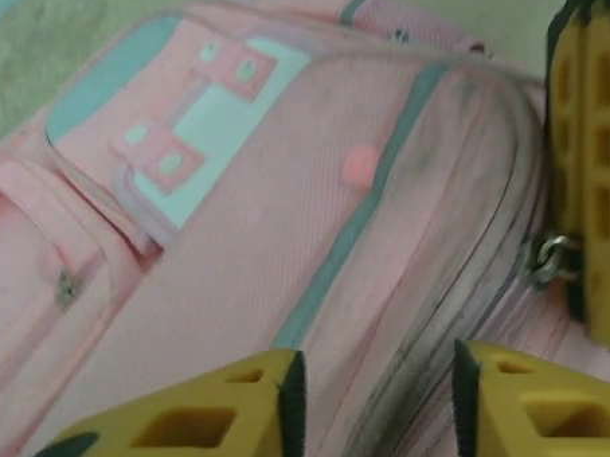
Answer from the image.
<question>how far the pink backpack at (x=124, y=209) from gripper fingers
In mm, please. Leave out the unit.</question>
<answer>207</answer>
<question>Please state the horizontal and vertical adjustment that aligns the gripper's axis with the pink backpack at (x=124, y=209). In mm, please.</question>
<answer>126 to the left, 55 down</answer>
